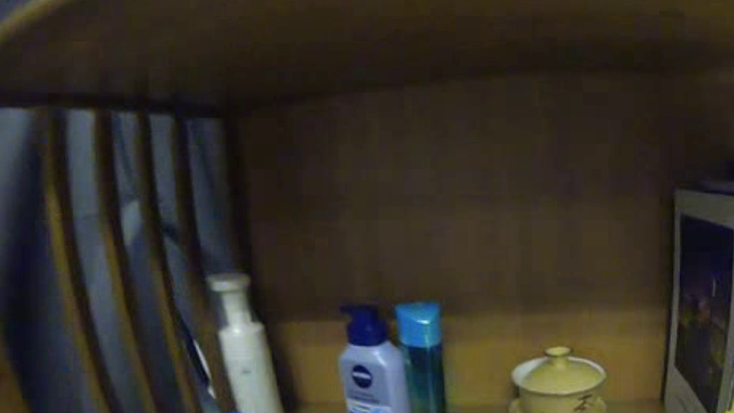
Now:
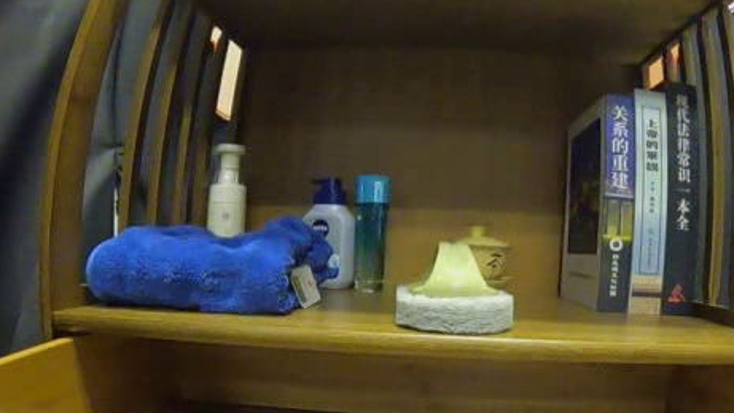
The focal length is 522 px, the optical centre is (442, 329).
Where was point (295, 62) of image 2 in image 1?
[291, 121]
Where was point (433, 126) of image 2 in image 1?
[490, 199]
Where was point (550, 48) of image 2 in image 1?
[636, 68]
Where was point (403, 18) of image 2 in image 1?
[415, 58]
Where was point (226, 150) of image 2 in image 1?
[226, 288]
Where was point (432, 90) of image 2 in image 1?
[480, 145]
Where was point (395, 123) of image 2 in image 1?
[438, 199]
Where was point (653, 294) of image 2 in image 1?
out of view
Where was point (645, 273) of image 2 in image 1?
out of view
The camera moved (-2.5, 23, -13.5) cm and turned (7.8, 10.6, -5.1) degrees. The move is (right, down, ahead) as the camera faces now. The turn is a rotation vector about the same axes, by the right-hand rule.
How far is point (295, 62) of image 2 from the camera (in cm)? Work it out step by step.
Match in image 1: (291, 121)
Lens distortion: too large to triangulate
Depth ≈ 62.1 cm
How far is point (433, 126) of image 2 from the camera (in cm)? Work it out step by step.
Match in image 1: (490, 199)
Lens distortion: too large to triangulate
Depth ≈ 63.9 cm
